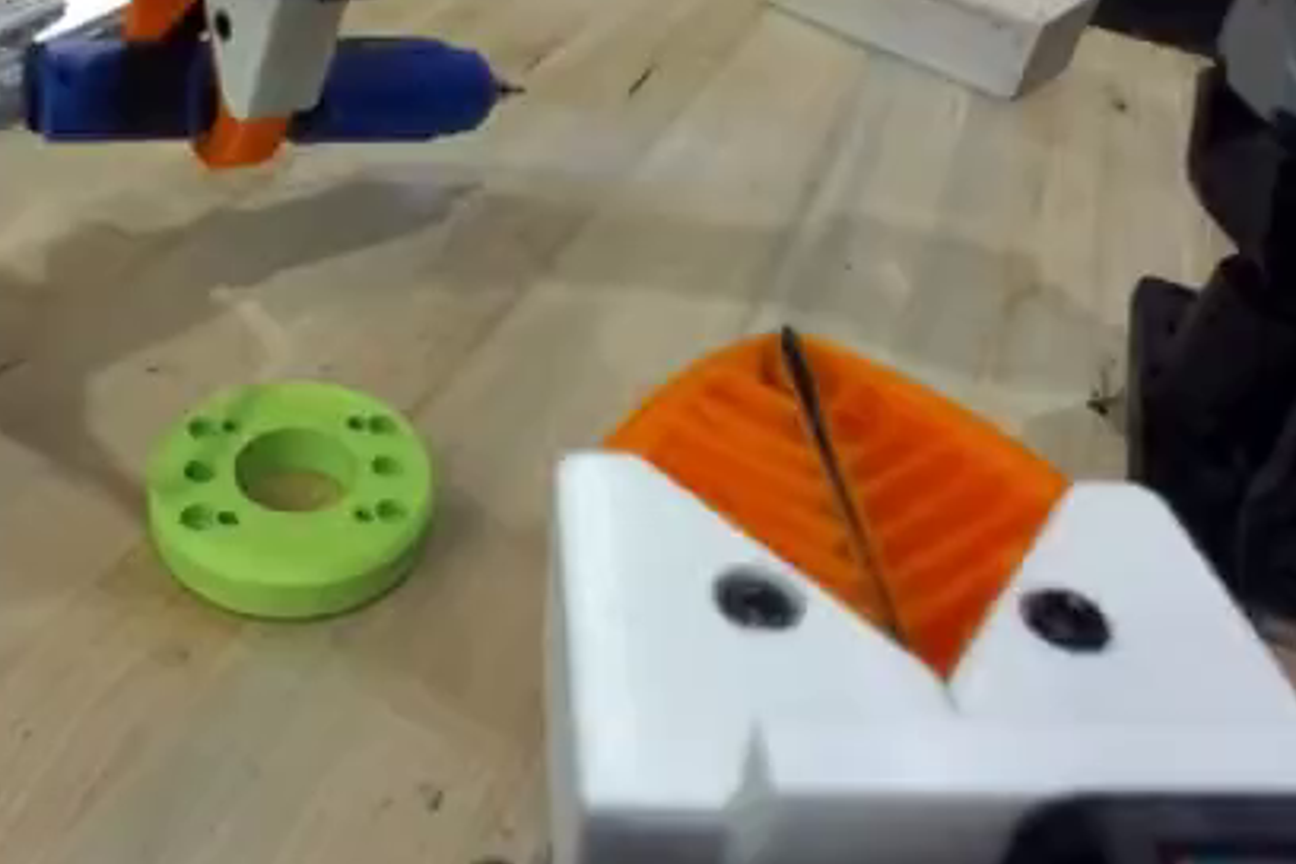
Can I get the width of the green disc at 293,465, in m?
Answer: 0.083 metres.
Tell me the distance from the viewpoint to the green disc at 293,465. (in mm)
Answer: 380 millimetres.
